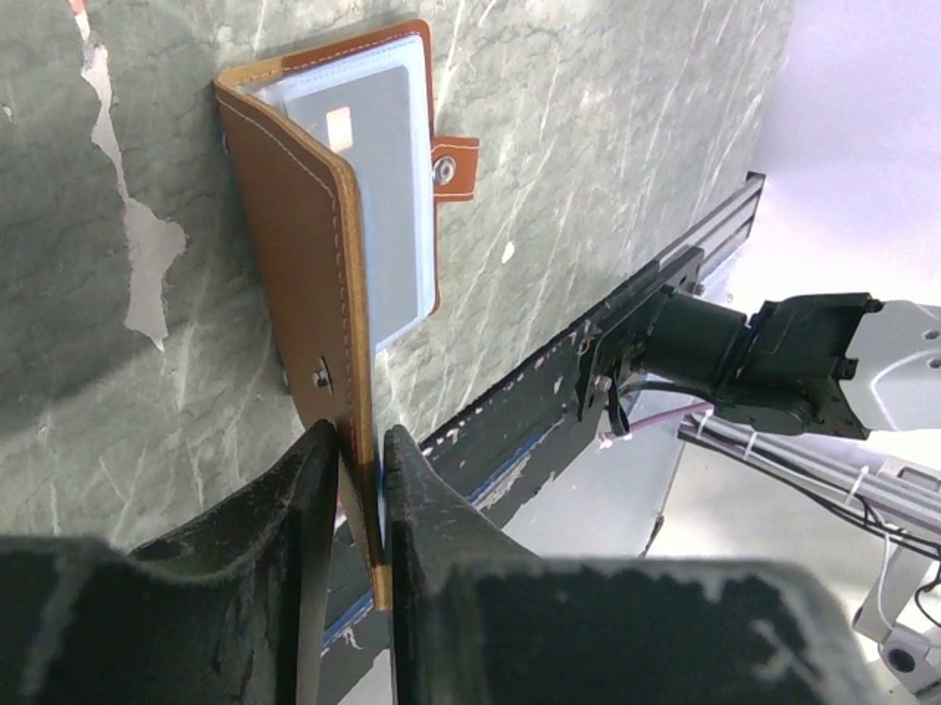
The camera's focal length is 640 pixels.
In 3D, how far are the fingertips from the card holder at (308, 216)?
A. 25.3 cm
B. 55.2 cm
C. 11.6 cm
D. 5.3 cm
D
